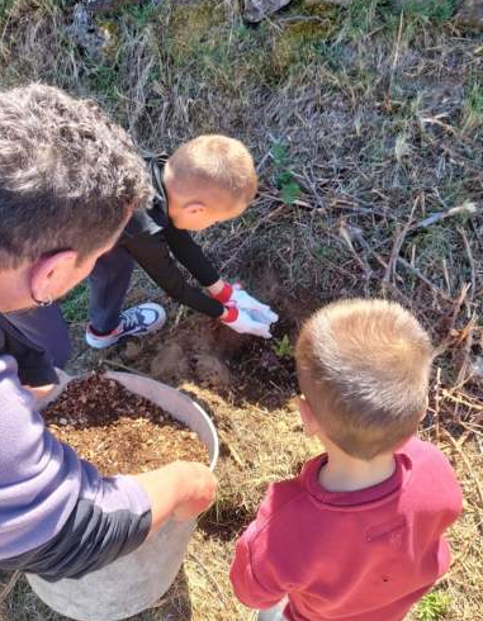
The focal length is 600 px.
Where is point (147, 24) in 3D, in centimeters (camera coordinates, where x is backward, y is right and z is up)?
(-261, -42, 127)

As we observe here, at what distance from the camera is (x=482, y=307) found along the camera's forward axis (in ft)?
7.78

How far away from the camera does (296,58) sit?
2583 mm

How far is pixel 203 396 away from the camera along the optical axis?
227 centimetres

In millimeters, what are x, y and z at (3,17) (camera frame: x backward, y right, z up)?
(-2756, -1133, 1396)

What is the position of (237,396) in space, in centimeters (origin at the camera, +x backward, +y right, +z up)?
(-235, -2, -33)

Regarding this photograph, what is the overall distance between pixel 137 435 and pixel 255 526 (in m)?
0.60

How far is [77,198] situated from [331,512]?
31.2 inches

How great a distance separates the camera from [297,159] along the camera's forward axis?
2581 mm

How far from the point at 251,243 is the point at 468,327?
945 mm

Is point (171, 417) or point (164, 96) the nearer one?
point (171, 417)

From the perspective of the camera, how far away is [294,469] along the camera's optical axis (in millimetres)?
2180

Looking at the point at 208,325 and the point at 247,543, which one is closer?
the point at 247,543

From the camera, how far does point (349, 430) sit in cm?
116

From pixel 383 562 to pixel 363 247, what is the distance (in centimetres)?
144

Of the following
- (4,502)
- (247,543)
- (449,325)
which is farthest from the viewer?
(449,325)

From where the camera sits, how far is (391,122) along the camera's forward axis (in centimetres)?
251

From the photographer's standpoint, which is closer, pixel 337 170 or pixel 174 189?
pixel 174 189

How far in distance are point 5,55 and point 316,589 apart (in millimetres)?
2689

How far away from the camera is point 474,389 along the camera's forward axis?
2318 millimetres

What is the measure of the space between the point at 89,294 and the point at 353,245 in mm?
1136

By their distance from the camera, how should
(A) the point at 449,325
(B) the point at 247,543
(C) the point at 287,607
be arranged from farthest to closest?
(A) the point at 449,325, (C) the point at 287,607, (B) the point at 247,543

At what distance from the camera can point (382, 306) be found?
1.24 m
